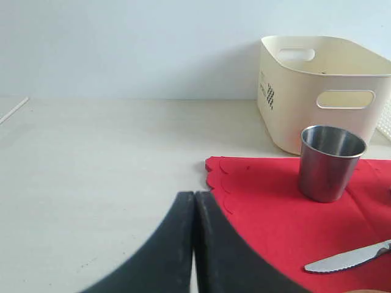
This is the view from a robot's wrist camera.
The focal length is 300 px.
- length (the cup seen at (329, 162)): 10.2 cm
- the cup seen at (329, 162) range from camera: 35.9 cm
